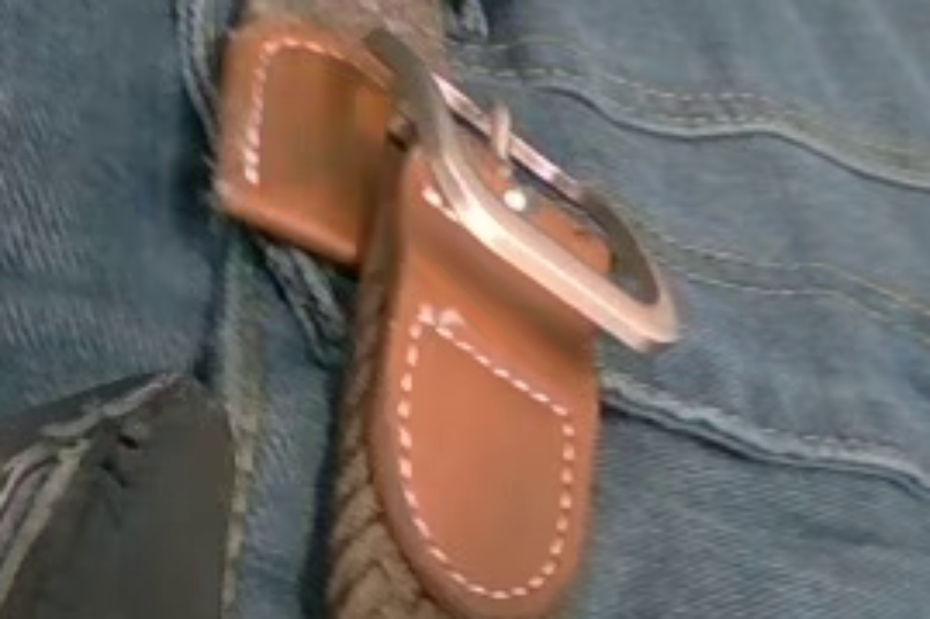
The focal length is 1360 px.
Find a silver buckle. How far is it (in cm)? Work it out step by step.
Location: (627, 302)
Endpoints: (395, 94), (676, 335)
Size in the image = sqrt((676 - 395)^2 + (335 - 94)^2) = 370 px
Physical size: about 4.1 cm
Distance = focal length * physical size / size in the image = 1360 * 4.1 / 370 = 15.1 cm
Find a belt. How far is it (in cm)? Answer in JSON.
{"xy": [496, 268], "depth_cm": 13.9}
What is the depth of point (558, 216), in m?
0.15
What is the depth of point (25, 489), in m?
0.07
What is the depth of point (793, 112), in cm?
25.8
